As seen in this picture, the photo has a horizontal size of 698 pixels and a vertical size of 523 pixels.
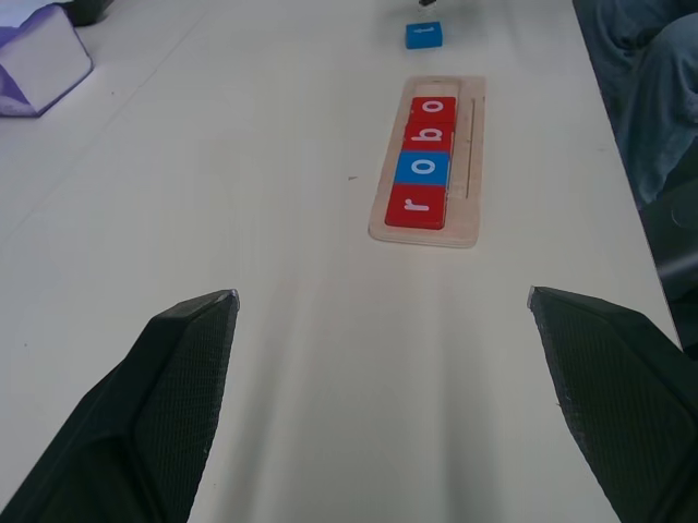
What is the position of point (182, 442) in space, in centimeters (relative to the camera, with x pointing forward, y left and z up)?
(7.0, 2.8, -2.9)

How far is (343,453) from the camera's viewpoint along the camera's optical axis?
170 mm

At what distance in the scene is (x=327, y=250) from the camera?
23.7cm

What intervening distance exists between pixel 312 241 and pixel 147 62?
1.039 ft

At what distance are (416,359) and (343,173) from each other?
13.4cm

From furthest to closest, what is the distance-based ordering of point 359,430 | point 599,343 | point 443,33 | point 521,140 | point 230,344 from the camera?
point 443,33 > point 521,140 > point 359,430 > point 230,344 > point 599,343

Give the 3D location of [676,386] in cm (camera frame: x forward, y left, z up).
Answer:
(6.1, -4.7, -1.7)

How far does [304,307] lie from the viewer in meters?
0.215

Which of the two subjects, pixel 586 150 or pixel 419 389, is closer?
pixel 419 389

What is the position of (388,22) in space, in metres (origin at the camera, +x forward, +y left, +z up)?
(0.395, -0.036, 0.228)

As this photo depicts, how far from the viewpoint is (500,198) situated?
0.805ft

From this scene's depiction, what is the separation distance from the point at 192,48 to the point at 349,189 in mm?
283

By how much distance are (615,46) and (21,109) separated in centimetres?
101.9

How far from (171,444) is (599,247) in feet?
0.715

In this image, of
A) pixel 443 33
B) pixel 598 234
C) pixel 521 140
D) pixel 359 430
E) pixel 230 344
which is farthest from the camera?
pixel 443 33

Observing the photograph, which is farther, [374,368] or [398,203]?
[398,203]

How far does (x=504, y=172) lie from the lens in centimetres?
25.8

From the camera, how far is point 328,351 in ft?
0.653

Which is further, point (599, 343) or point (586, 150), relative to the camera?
point (586, 150)

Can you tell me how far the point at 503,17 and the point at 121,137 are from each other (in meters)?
0.343

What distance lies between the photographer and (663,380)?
62mm

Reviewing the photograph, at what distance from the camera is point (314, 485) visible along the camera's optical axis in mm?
164

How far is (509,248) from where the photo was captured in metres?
0.222
